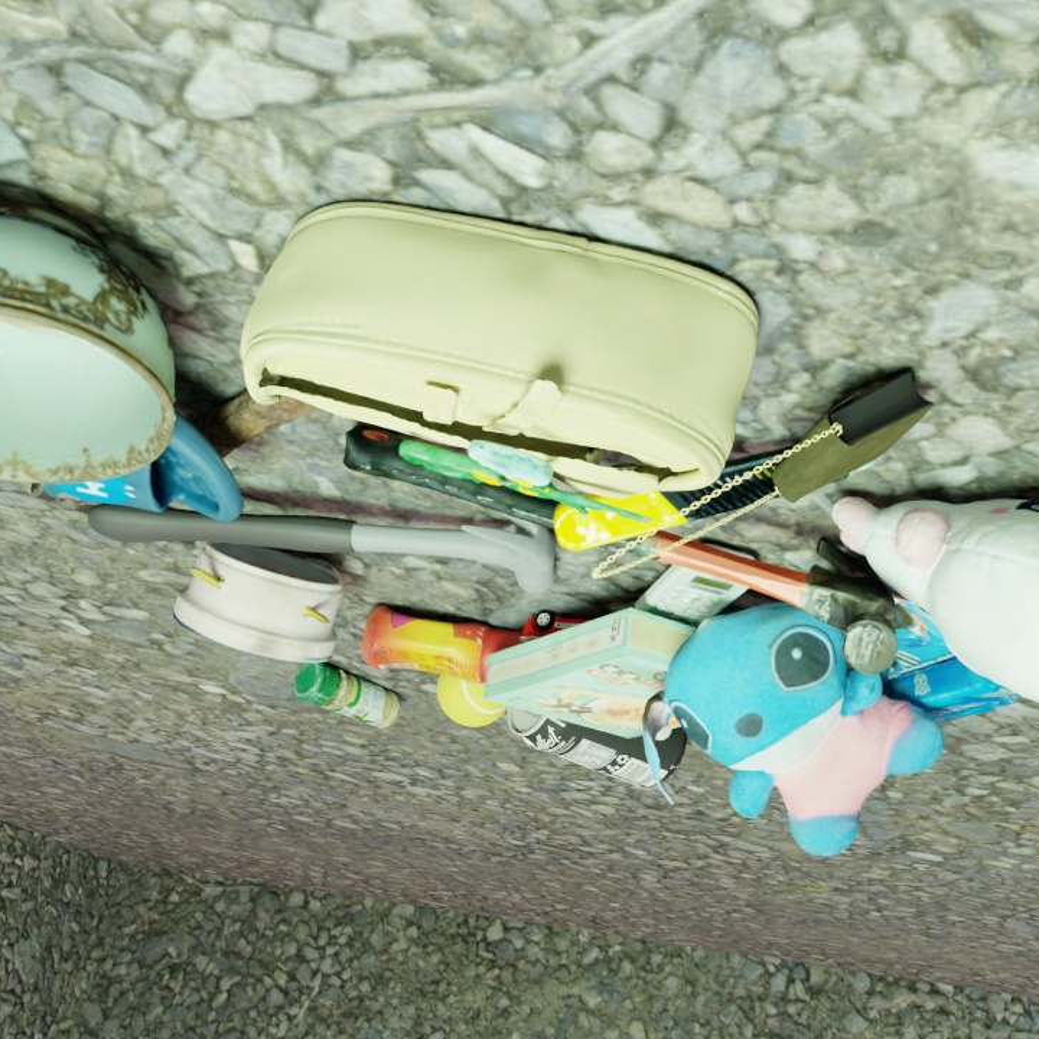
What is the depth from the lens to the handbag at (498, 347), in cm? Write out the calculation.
Edge pixels: (266, 272), (740, 403)
Real span parallel to the image plane ≈ 23.3 cm
Apparent span = sqrt((740 - 266)^2 + (403 - 272)^2) = 492 px
Focal length ≈ 1320 px
Depth = focal length * real span / apparent span = 1320 * 23.3 / 492 = 62.5 cm
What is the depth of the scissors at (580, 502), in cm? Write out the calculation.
Edge pixels: (397, 448), (650, 519)
Real span parallel to the image plane ≈ 12.4 cm
Apparent span = sqrt((650 - 397)^2 + (519 - 448)^2) = 263 px
Depth = focal length * real span / apparent span = 1320 * 12.4 / 263 = 62.2 cm
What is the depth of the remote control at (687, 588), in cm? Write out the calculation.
Edge pixels: (634, 607), (755, 553)
Real span parallel to the image plane ≈ 9.0 cm
Apparent span = sqrt((755 - 634)^2 + (607 - 553)^2) = 133 px
Depth = focal length * real span / apparent span = 1320 * 9.0 / 133 = 89.3 cm
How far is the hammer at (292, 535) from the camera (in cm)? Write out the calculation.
Edge pixels: (97, 505), (553, 558)
Real span parallel to the image plane ≈ 30.4 cm
Apparent span = sqrt((553 - 97)^2 + (558 - 505)^2) = 459 px
Depth = focal length * real span / apparent span = 1320 * 30.4 / 459 = 87.4 cm
